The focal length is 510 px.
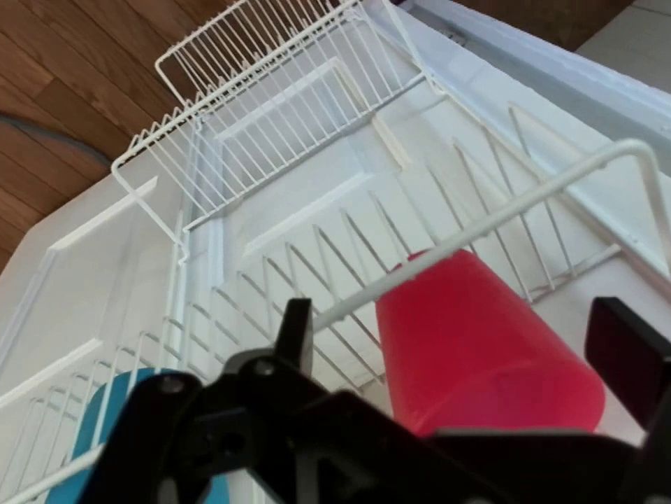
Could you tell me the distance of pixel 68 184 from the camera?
98.1 centimetres

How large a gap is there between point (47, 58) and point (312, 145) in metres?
0.56

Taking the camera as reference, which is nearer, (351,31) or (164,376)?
(164,376)

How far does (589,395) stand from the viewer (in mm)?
169

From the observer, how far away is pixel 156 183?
0.79 meters

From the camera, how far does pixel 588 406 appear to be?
171mm

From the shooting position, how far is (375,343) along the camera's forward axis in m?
0.32

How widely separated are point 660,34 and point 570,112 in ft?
2.31

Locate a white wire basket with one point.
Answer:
(499, 220)

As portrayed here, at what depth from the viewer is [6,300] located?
779 millimetres

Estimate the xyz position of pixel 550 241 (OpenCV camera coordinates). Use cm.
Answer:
(12.5, -0.6, 29.3)

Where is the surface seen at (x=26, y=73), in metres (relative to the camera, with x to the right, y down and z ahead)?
(-0.507, -0.293, 0.865)

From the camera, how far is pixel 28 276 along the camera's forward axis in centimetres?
80.5

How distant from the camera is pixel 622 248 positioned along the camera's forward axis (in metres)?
0.26

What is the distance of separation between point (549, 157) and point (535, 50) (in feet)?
0.73

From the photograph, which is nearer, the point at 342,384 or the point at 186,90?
the point at 342,384

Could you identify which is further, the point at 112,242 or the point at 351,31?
the point at 351,31

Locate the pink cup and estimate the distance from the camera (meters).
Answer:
[464, 321], 0.181 meters

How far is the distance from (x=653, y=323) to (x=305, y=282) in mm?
250
